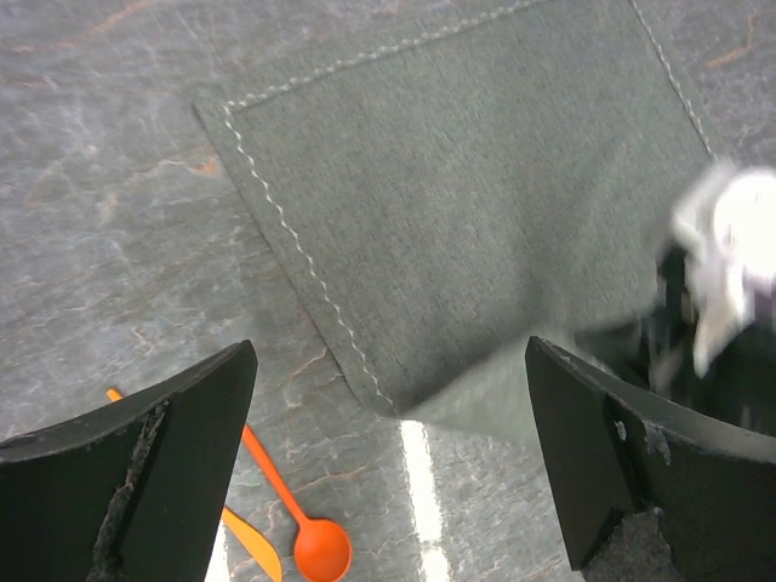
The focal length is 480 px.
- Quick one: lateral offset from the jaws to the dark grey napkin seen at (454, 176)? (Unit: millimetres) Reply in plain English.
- The left/right gap between the gripper fingers and the dark grey napkin seen at (454, 176) measures 56 mm right.
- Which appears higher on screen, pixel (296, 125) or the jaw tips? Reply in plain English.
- In the picture, pixel (296, 125) appears higher than the jaw tips.
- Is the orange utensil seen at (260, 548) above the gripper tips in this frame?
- No.
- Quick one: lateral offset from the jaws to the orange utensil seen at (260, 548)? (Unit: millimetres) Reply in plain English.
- The left/right gap between the gripper fingers and the orange utensil seen at (260, 548) measures 98 mm left.
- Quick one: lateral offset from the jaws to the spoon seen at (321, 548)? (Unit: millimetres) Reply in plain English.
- The left/right gap between the gripper fingers and the spoon seen at (321, 548) measures 53 mm left.
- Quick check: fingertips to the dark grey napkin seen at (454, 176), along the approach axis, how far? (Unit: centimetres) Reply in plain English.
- The dark grey napkin seen at (454, 176) lies ahead of the gripper tips, along the gripper axis, by 27.6 cm.
